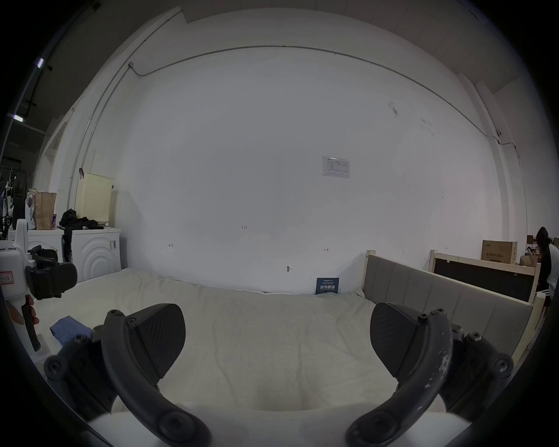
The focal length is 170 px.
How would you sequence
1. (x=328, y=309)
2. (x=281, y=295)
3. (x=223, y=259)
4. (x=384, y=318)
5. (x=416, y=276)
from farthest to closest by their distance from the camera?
1. (x=223, y=259)
2. (x=281, y=295)
3. (x=328, y=309)
4. (x=416, y=276)
5. (x=384, y=318)

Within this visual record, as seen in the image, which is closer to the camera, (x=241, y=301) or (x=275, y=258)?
(x=241, y=301)

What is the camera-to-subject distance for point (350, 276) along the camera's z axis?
1.170m

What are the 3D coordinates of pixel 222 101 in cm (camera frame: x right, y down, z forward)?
(-52.8, -114.2, 120.7)

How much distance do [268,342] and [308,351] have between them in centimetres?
16.1

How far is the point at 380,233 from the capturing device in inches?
46.41

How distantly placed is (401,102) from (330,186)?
1464 millimetres

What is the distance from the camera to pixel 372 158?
1.185m

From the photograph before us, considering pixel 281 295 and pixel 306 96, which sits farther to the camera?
pixel 306 96

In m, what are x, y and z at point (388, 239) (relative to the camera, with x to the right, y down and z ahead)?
(0.899, 0.124, 1.177)

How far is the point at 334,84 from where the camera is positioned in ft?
3.898

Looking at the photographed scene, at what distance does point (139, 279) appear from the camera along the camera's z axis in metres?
0.893

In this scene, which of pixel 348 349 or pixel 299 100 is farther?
pixel 299 100

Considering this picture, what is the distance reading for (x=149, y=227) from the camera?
47.15 inches

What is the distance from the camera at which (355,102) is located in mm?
1184

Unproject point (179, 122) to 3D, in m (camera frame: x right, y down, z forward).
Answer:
(-0.965, -0.986, 1.211)

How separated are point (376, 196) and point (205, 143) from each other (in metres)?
1.483

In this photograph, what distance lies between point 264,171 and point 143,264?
1.404m

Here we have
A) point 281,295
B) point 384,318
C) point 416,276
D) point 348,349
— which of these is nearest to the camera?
point 384,318

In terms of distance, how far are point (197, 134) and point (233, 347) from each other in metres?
1.545

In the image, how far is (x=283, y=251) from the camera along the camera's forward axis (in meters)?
1.183

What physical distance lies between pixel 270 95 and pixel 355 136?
832mm

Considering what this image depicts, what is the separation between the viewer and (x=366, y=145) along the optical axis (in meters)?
1.186
